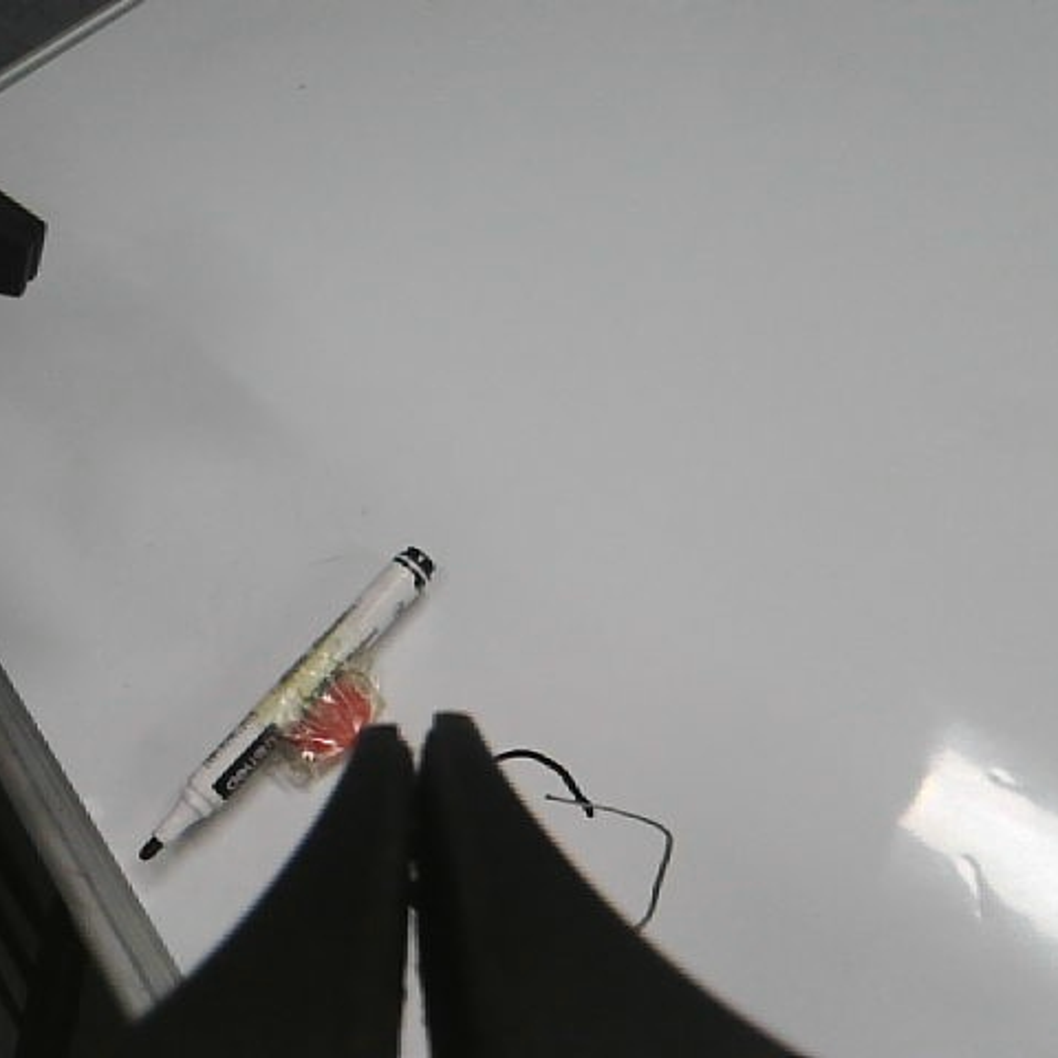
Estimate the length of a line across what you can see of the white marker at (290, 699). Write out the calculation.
Physical span ~ 14.1 cm
Edges: (142, 859), (425, 556)
Apparent span = sqrt((425 - 142)**2 + (859 - 556)**2) = 415 px
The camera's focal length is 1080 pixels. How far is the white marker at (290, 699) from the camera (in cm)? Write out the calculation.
Distance from the camera = focal length * physical span / apparent span = 1080 * 14.1 / 415 = 36.7 cm
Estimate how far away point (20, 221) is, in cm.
29.1
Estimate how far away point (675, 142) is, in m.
0.517
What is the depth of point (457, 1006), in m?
0.068
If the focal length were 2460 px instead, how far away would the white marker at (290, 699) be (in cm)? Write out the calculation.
Distance from the camera = focal length * physical span / apparent span = 2460 * 14.1 / 415 = 83.6 cm
